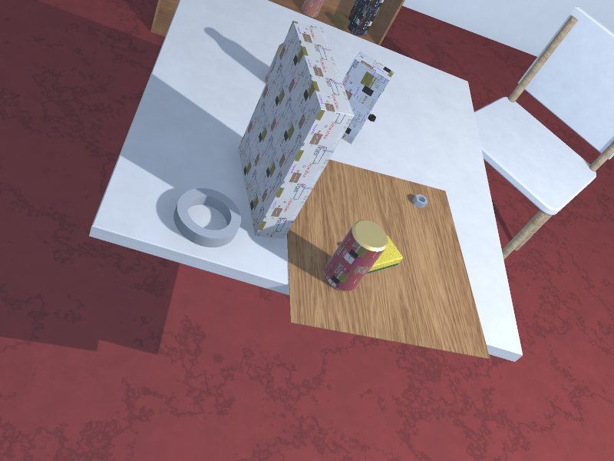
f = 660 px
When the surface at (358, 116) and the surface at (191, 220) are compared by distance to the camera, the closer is the surface at (191, 220).
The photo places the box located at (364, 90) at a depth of 134.9cm.
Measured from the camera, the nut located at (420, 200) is 137.7cm away.
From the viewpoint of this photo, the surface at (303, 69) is 102.5cm away.
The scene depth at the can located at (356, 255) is 108.0cm.
